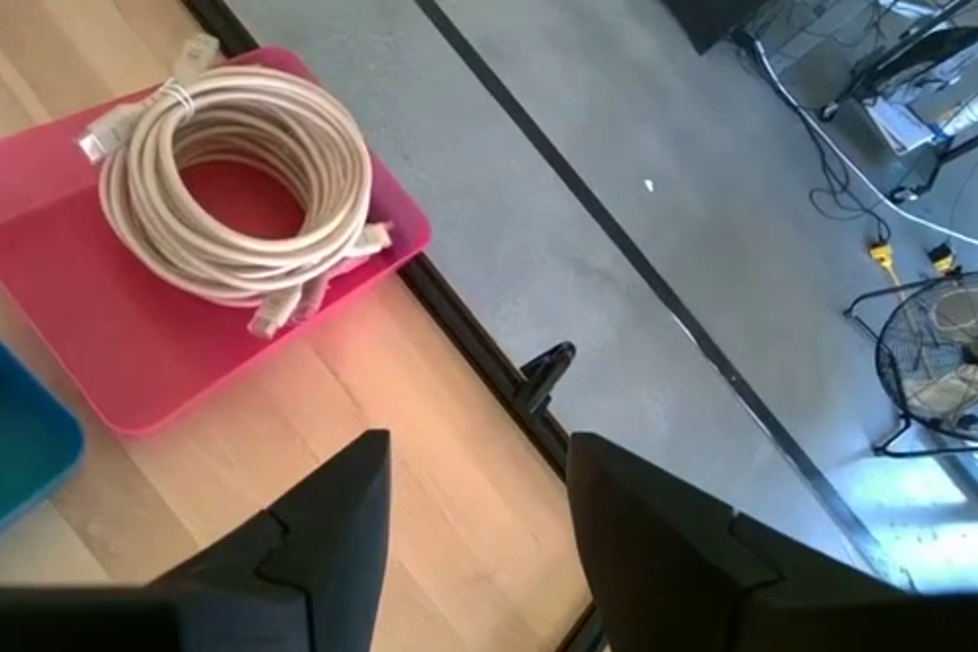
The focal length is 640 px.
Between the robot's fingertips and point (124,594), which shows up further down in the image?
point (124,594)
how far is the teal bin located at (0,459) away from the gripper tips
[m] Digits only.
0.351
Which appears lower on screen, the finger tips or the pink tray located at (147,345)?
the finger tips
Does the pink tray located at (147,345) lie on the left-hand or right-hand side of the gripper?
left
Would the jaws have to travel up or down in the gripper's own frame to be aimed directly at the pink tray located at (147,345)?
down
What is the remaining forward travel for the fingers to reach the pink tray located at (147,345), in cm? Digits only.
29.6
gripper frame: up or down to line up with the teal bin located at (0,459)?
down
